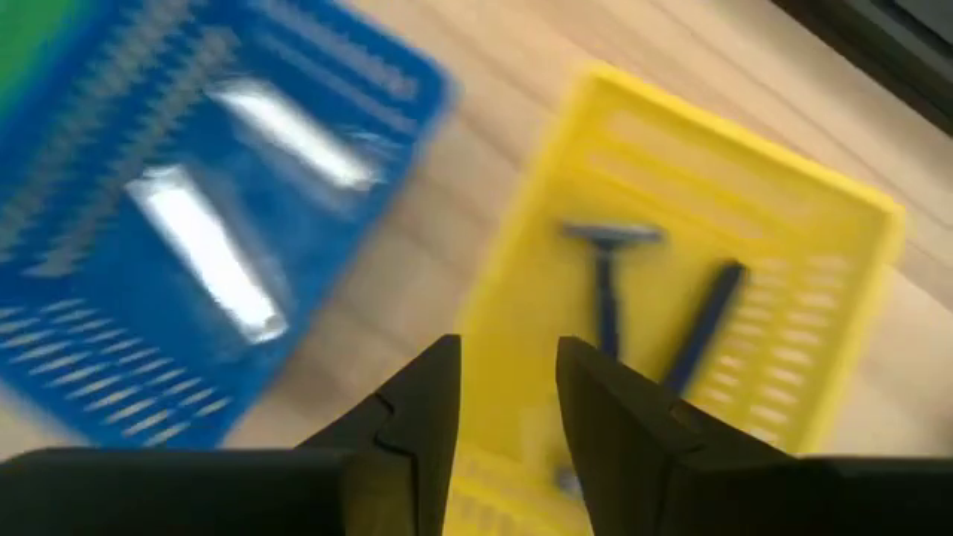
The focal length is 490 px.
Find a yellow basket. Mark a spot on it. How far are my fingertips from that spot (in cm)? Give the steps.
Where the fingertips would meet: pixel (519, 352), depth ≈ 10.9 cm
Yellow basket: pixel (700, 224), depth ≈ 19.6 cm
Ahead = object depth - fingertip depth = 19.6 - 10.9 = 8.7 cm
Right of the fingertips ≈ 8.2 cm
Down from the fingertips ≈ -3.7 cm
Distance = √(ahead² + right² + down²) = √(8.7² + 8.2² + (-3.7)²) = 12.5 cm
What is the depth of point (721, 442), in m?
0.064
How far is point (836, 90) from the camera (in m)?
0.211
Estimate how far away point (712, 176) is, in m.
0.171
